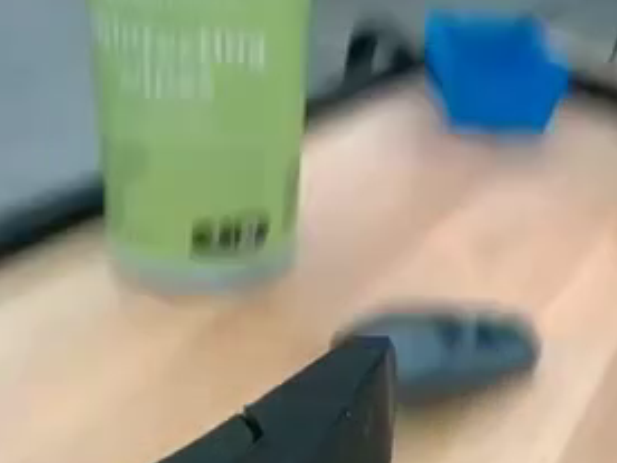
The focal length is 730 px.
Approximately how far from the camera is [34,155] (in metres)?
2.105

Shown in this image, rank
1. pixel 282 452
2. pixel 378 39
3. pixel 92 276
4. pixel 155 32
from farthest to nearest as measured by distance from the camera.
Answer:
1. pixel 378 39
2. pixel 92 276
3. pixel 155 32
4. pixel 282 452

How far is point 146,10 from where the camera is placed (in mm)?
332

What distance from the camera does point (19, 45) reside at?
2686 mm

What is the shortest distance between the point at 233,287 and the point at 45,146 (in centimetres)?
186.2

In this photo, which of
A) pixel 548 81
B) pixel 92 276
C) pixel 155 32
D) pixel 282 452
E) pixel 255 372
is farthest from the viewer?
pixel 548 81

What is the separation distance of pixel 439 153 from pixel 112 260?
0.873ft

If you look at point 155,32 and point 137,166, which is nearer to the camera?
point 155,32

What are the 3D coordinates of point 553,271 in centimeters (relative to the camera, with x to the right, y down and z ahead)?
(15.7, 2.6, 44.7)

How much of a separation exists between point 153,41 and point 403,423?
20.7cm

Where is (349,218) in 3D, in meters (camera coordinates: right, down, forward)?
(0.029, -0.009, 0.490)

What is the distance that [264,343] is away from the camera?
386 millimetres

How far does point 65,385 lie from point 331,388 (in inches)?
11.90

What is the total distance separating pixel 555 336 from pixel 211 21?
0.799ft

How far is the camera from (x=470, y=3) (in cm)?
333.2

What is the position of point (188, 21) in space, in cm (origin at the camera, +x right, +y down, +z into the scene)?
(-5.0, -9.2, 33.4)

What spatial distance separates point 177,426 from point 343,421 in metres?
0.278

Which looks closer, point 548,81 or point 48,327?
point 48,327

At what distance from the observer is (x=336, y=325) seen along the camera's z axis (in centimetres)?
39.8

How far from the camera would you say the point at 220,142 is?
368 mm

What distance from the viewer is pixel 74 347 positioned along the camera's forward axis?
38.2 cm

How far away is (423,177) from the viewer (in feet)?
1.786

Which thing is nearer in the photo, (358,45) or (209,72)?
(209,72)
